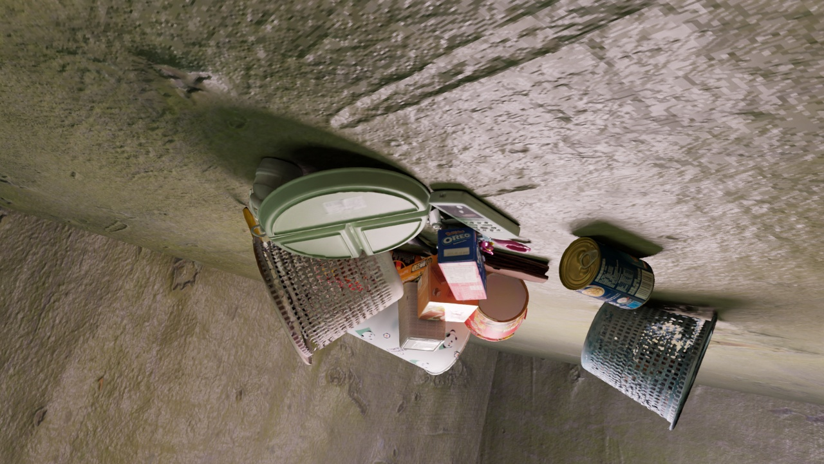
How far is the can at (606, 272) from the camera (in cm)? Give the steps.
Edge pixels: (561, 258), (652, 291)
Real size across the line of sight ≈ 13.5 cm
Size in pixels = √((652 − 561)² + (291 − 258)²) = 97 px
Focal length ≈ 590 px
Depth = focal length × real size / size in pixels = 590 × 13.5 / 97 = 82.1 cm
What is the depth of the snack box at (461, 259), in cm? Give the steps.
Edge pixels: (457, 227), (464, 300)
Real size across the line of sight ≈ 11.7 cm
Size in pixels = √((464 − 457)² + (300 − 227)²) = 73 px
Depth = focal length × real size / size in pixels = 590 × 11.7 / 73 = 94.6 cm
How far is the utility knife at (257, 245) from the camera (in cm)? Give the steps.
Edge pixels: (247, 207), (268, 283)
Real size across the line of sight ≈ 14.4 cm
Size in pixels = √((268 − 247)² + (283 − 207)²) = 79 px
Depth = focal length × real size / size in pixels = 590 × 14.4 / 79 = 107.5 cm
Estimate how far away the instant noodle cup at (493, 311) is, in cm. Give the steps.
Edge pixels: (515, 277), (485, 340)
Real size across the line of sight ≈ 13.7 cm
Size in pixels = √((515 − 485)² + (340 − 277)²) = 70 px
Depth = focal length × real size / size in pixels = 590 × 13.7 / 70 = 115.5 cm
